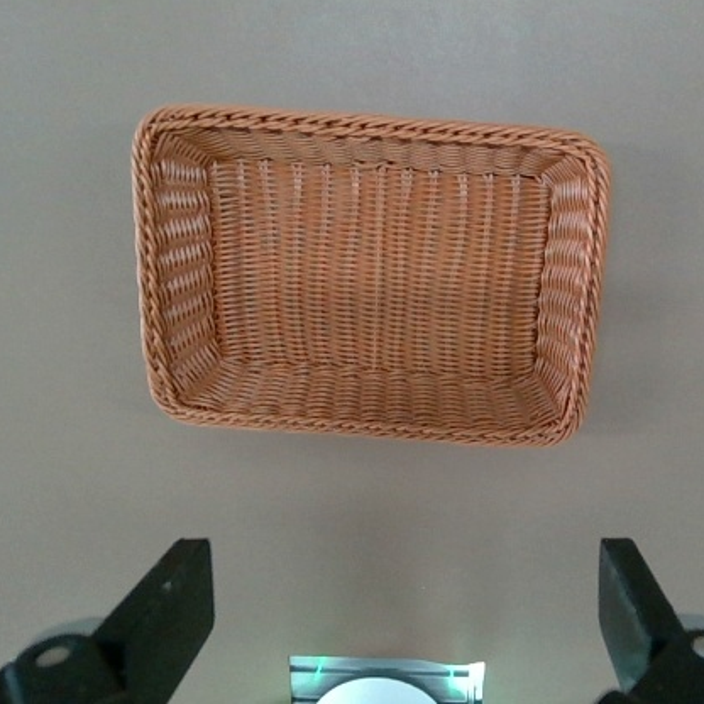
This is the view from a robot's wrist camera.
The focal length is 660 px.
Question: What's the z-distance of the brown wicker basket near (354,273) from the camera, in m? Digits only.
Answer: 0.551

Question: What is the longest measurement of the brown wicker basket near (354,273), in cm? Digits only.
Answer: 34.3

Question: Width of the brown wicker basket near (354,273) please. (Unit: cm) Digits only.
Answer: 24.2

